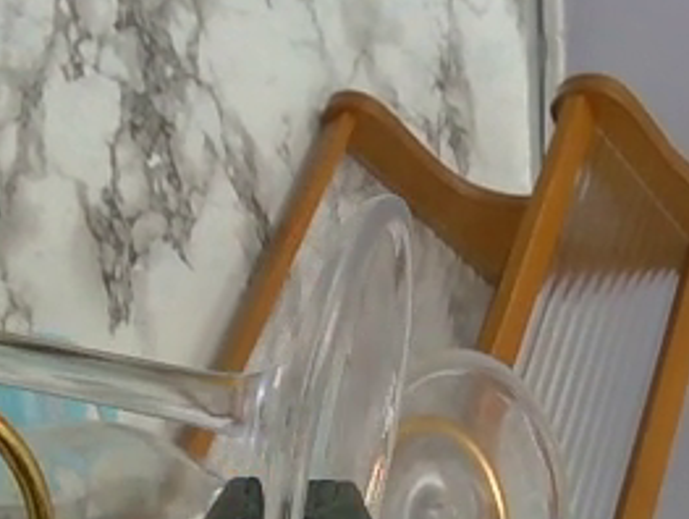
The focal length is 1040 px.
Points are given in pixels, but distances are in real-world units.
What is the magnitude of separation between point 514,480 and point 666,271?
0.377 m

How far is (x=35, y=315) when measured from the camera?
0.475 meters

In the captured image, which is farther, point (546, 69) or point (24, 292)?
point (546, 69)

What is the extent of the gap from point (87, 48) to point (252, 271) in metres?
0.141

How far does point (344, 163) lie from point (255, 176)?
67mm

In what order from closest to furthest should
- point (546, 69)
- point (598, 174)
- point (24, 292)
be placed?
point (24, 292), point (598, 174), point (546, 69)

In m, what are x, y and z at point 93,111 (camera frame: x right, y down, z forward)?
(-0.123, -0.071, 0.511)

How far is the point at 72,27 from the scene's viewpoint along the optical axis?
51.1 cm

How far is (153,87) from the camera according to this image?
21.14 inches

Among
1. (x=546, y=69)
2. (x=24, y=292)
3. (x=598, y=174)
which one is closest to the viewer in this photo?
(x=24, y=292)

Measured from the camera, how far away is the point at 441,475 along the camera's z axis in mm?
210

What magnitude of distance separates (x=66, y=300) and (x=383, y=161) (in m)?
0.214

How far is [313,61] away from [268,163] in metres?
0.073

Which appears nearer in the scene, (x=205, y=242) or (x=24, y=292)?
(x=24, y=292)

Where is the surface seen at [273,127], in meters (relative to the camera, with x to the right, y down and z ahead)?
(-0.040, -0.073, 0.587)

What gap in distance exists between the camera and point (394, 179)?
0.627 metres

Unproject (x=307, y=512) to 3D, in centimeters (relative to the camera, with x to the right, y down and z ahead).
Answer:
(-0.5, 3.1, 12.4)

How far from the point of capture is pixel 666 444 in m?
0.514

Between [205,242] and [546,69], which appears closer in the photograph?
[205,242]

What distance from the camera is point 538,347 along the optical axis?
489 mm

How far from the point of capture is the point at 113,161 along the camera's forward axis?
0.515 metres

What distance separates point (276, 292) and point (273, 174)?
77 mm

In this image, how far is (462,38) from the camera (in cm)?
70.8
